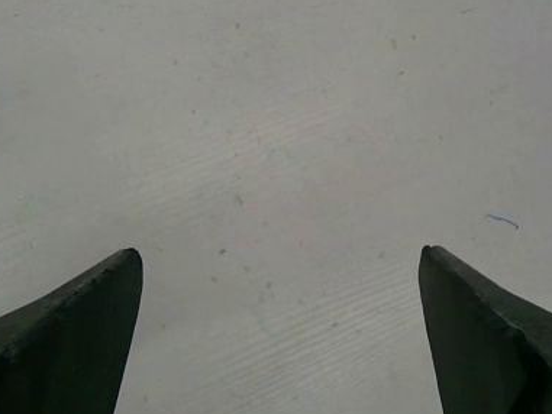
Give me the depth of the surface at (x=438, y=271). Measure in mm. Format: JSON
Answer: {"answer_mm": 128}
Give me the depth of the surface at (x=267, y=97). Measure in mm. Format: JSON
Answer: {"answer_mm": 332}
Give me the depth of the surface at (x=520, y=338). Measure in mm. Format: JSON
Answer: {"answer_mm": 85}
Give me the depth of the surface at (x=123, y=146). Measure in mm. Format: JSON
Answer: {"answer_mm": 312}
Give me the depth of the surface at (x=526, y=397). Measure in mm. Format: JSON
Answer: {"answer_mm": 79}
